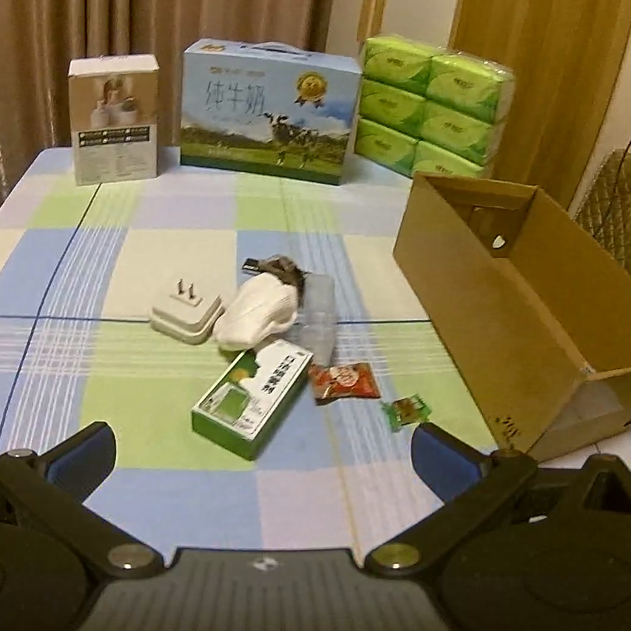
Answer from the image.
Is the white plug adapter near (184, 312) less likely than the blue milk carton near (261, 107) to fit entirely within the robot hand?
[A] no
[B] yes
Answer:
A
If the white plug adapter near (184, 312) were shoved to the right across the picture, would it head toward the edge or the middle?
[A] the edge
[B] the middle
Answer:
B
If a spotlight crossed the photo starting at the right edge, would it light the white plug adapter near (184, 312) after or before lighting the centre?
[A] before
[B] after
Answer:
B
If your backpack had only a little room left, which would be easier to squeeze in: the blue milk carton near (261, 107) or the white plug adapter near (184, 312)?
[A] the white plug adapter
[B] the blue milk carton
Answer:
A
